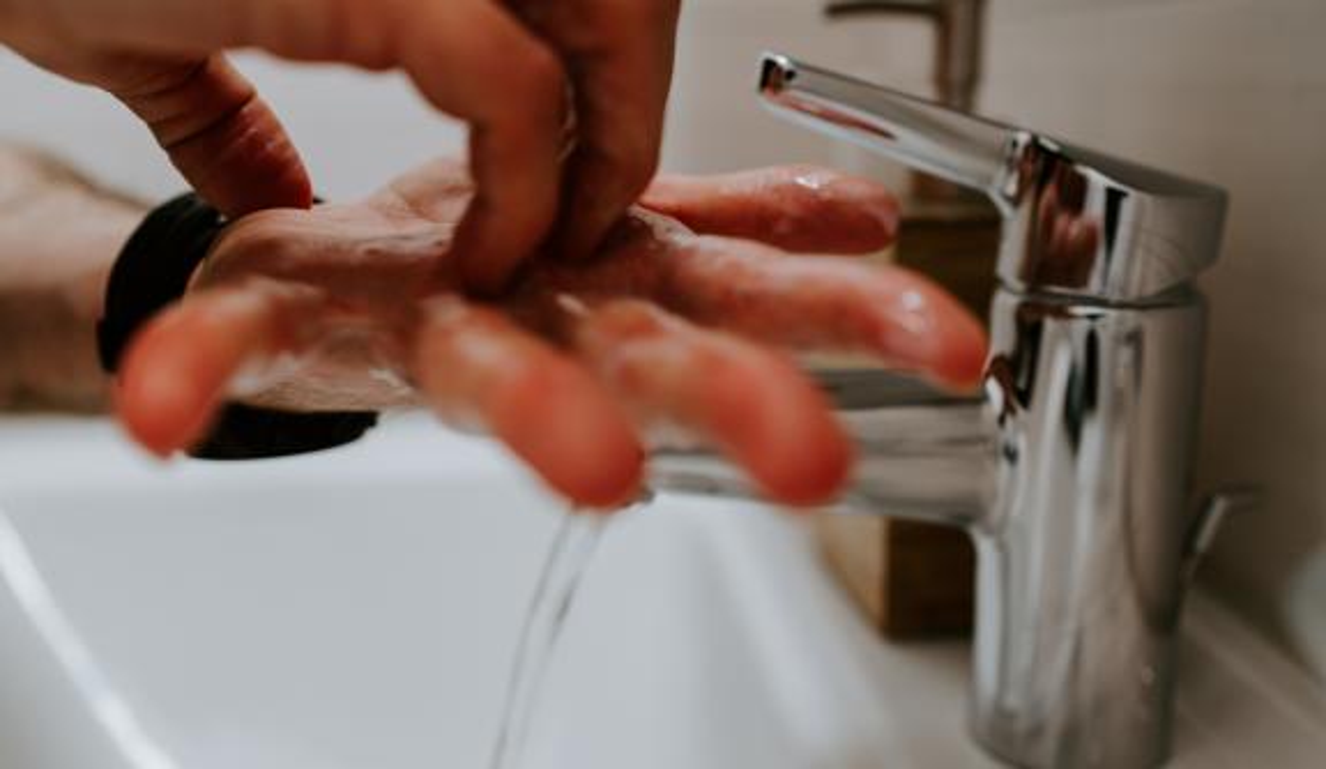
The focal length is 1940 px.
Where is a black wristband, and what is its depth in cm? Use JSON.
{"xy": [164, 286], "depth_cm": 46.8}
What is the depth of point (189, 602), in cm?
62.0
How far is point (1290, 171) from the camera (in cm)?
47.4
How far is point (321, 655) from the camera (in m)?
0.619
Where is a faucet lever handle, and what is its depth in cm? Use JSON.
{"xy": [1027, 187], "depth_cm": 42.4}
